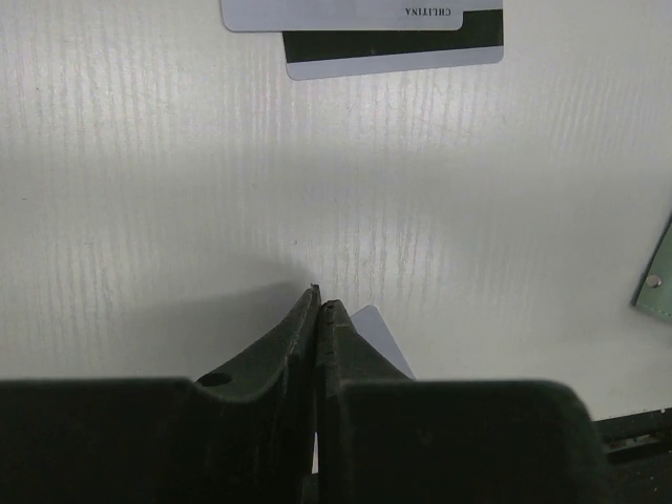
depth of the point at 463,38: 6 in
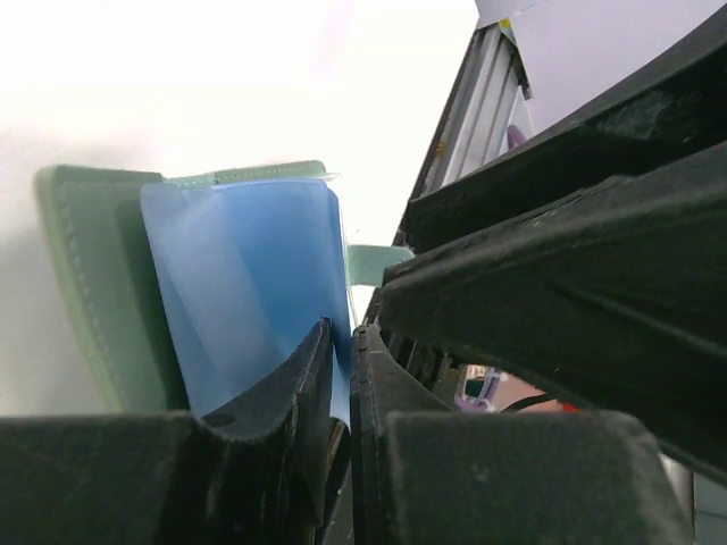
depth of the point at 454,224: 4 in
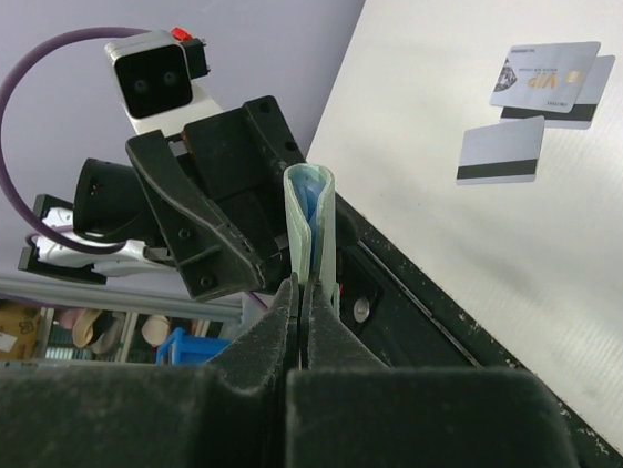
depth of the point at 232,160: 10 in
